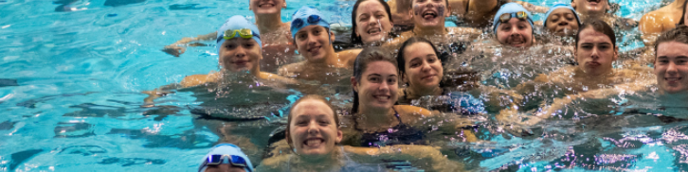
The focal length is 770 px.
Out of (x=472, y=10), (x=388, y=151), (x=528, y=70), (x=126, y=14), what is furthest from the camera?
(x=126, y=14)

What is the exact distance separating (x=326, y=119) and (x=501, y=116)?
1.57 m

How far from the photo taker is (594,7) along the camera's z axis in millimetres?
7172

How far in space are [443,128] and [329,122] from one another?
3.45ft

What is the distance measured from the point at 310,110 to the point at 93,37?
4997 mm

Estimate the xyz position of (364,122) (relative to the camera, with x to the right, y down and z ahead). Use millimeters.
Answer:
(143, 250, 5327)

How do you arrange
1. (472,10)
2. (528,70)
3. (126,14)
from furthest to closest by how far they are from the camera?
(126,14) > (472,10) > (528,70)

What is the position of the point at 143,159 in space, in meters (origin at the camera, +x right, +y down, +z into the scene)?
(-1.41, 0.52, 5.64)

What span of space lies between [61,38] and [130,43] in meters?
0.81

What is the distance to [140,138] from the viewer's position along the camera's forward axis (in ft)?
19.6

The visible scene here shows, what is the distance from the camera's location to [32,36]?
886 centimetres

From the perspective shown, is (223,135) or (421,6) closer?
(223,135)

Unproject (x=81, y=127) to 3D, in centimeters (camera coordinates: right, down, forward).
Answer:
(-199, 31, 612)

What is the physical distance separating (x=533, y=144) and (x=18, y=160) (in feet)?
11.7

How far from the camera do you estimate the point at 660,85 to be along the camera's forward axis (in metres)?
5.32

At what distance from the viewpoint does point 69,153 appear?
571 cm

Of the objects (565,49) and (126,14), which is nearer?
(565,49)

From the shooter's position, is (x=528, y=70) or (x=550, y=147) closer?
(x=550, y=147)

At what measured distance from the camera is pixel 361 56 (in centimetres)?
536

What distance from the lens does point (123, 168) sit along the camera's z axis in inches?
217

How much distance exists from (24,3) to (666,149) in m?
8.18

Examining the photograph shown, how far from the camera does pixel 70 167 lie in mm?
5513

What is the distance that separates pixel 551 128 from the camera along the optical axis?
5.37m
